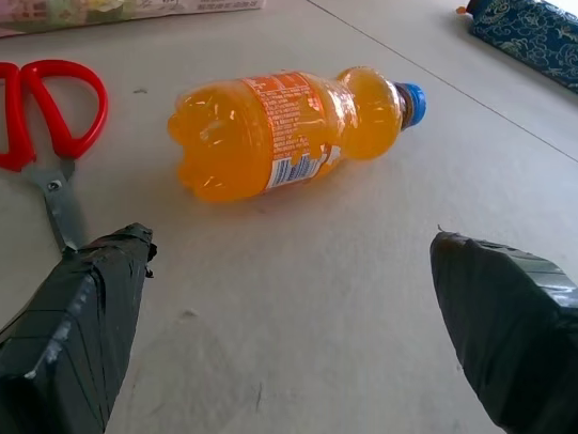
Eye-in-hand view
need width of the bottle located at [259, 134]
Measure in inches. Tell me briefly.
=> About 2.1 inches across.
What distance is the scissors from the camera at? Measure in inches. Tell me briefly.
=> Around 9.8 inches.
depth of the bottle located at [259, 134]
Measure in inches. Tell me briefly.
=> Close to 7.3 inches.
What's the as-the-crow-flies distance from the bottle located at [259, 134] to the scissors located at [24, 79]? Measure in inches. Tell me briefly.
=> Looks like 6.2 inches.
